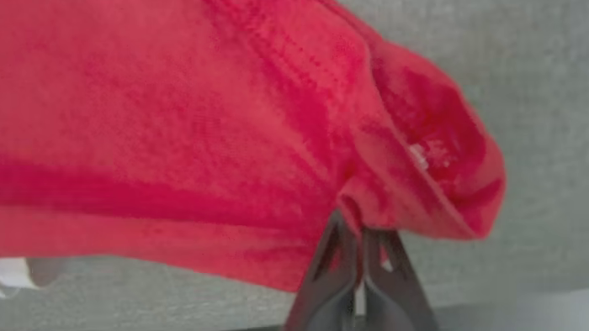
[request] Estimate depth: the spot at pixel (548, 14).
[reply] 0.100 m
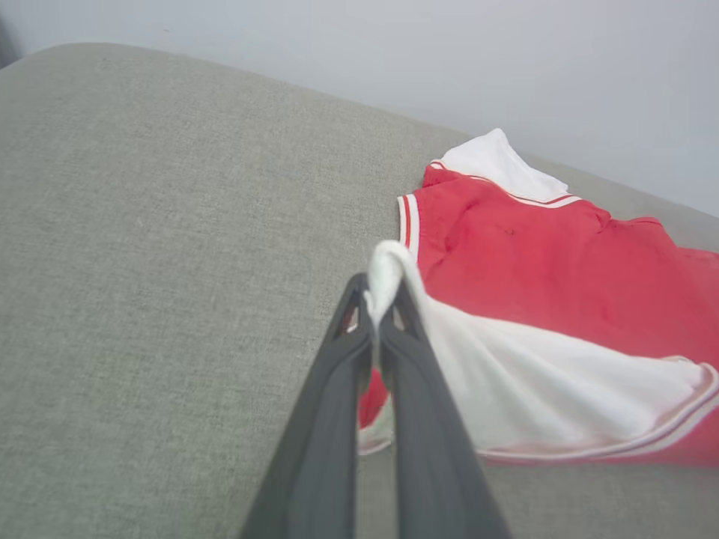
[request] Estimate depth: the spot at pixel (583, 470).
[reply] 0.213 m
